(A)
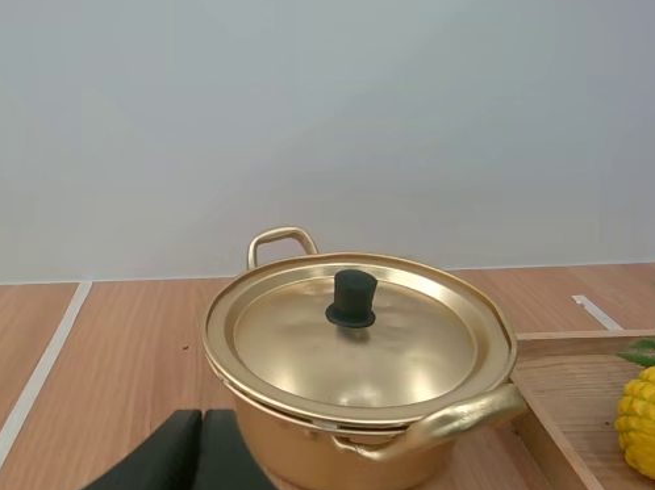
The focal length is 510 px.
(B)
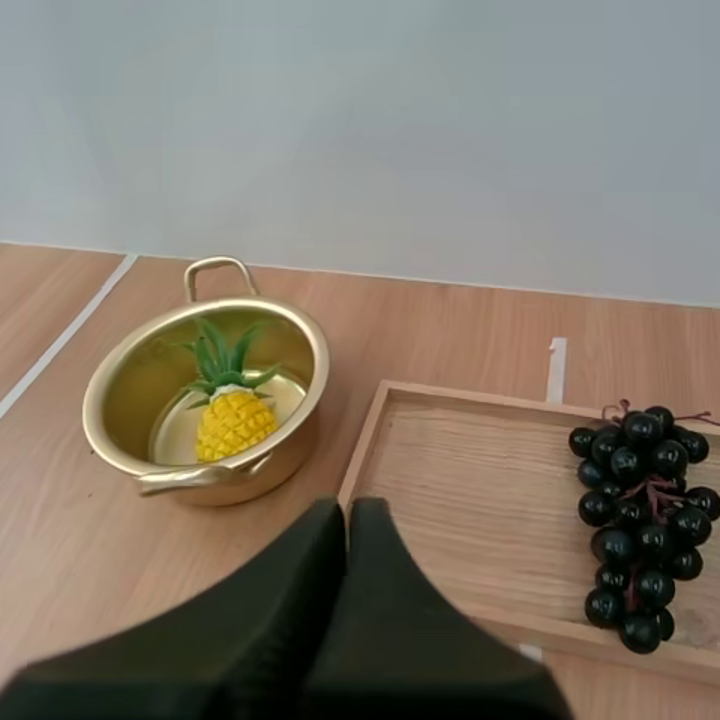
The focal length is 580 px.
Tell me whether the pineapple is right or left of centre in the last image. left
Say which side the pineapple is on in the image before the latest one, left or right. right
